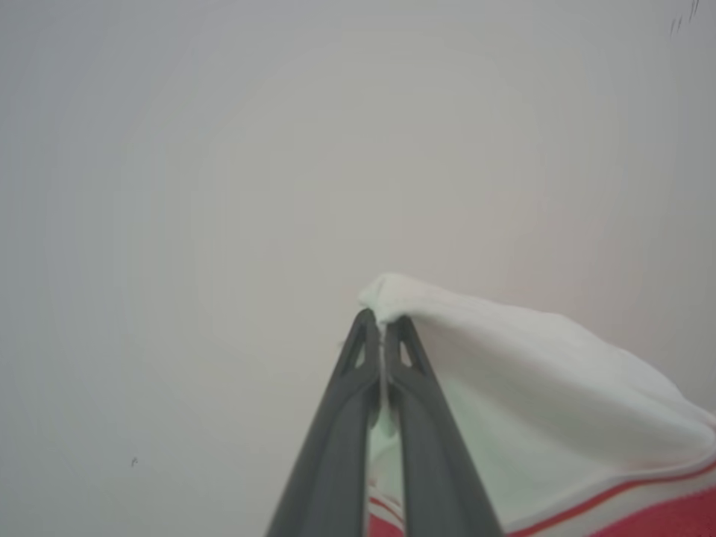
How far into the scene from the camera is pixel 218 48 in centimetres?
28.9

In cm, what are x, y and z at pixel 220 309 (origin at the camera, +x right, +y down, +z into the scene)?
(-11.8, 3.5, 32.6)

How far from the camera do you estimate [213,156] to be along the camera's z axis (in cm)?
29.9

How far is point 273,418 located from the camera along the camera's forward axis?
1.115 feet

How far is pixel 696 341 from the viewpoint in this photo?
261 millimetres

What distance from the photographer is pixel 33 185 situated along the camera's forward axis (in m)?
0.317

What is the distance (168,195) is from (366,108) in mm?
175

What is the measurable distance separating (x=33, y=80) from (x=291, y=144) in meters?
0.235

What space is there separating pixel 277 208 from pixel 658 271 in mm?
298

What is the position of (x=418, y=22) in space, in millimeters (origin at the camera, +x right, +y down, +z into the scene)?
(46, -192, 274)

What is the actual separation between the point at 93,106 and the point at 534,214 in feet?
1.205

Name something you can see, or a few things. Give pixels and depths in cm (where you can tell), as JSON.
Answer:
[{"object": "pale wall", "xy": [210, 186], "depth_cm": 30.3}, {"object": "garment", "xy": [538, 380]}]

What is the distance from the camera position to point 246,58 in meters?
0.284

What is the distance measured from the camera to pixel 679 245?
26.0cm

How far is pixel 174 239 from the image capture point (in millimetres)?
314
